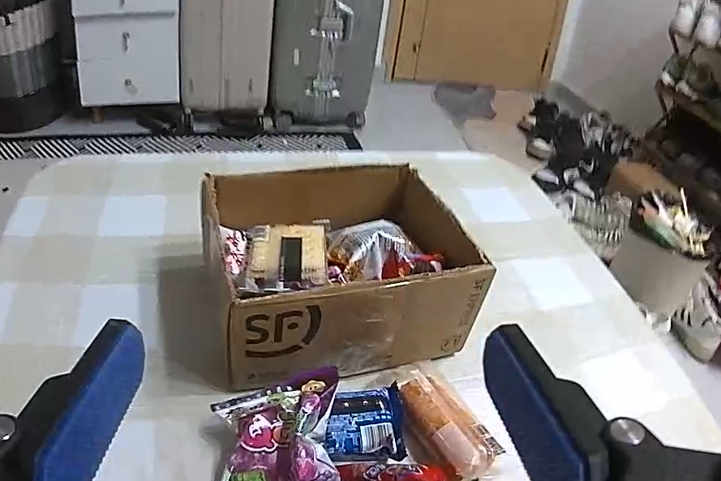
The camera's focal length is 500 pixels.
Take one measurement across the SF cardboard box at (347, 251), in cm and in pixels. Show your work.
Physical size: about 21.4 cm
Edges: (337, 167), (363, 371)
Size in pixels = sqrt((363 - 337)^2 + (371 - 167)^2) = 206 px
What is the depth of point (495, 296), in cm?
56.8
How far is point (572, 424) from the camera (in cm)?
7.9
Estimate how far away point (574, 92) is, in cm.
287.7
